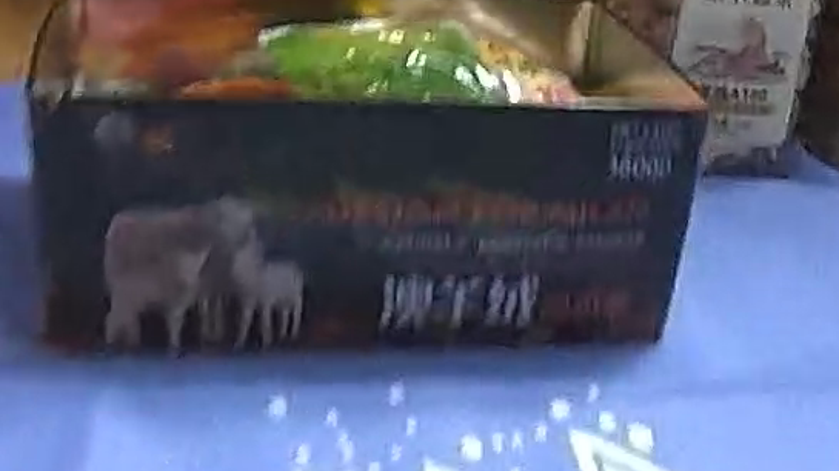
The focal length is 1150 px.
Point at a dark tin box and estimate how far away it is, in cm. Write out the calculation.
Position in the image: (244, 222)
Endpoints: (32, 166), (695, 171)
Size in pixels = sqrt((695 - 32)**2 + (171 - 166)**2) = 663 px
Real size ~ 19.9 cm
Depth = focal length * real size / size in pixels = 1150 * 19.9 / 663 = 34.5 cm
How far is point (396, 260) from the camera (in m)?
0.343
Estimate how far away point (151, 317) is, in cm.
34.1
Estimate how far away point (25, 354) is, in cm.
33.7
